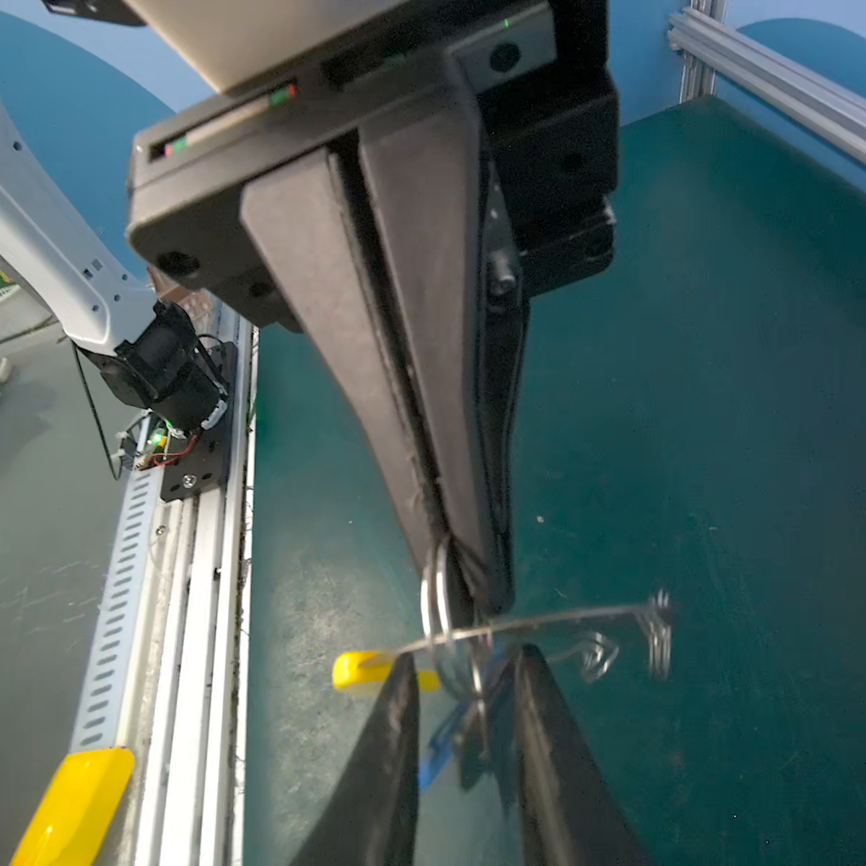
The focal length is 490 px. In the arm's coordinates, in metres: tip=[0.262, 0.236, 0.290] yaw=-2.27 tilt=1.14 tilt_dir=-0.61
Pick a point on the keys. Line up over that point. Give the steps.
Keys: pixel (460, 732)
Where the gripper would land: (452, 672)
Gap right in the image ≈ 0.005 m
Gap up in the image ≈ -0.010 m
Image right, in the arm's axes = (cos(yaw), sin(yaw)) = (cos(-2.27), sin(-2.27)) = (-0.644, -0.765)
Image up, in the arm's axes = (-sin(yaw), cos(yaw)) = (0.765, -0.644)
Move = gap right · image right + gap up · image up = 0.005 · (-0.644, -0.765) + (-0.010) · (0.765, -0.644) = (-0.011, 0.003) m
New position = tip + move = (0.262, 0.236) + (-0.011, 0.003) = (0.251, 0.239) m
Length of the move = √((-0.011)² + 0.003²) = 0.011 m
Lined up already (within 0.02 m)? 0.011 < 0.02, so yes
